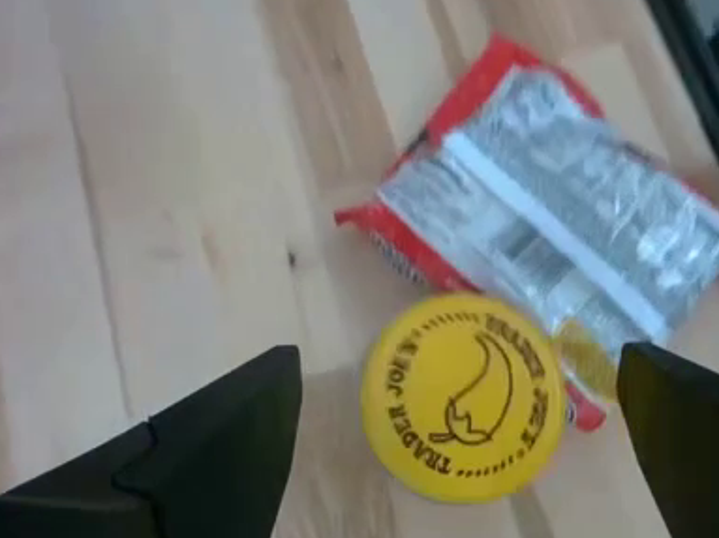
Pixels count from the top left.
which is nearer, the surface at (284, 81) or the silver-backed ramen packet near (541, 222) The silver-backed ramen packet near (541, 222) is nearer.
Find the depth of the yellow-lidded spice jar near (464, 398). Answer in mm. About 137 mm from the camera.
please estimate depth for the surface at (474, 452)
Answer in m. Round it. Depth: 0.13 m.
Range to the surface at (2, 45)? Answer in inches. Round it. 11 in from the camera.
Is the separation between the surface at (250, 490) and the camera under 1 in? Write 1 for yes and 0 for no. 0
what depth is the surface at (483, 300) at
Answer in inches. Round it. 6 in.
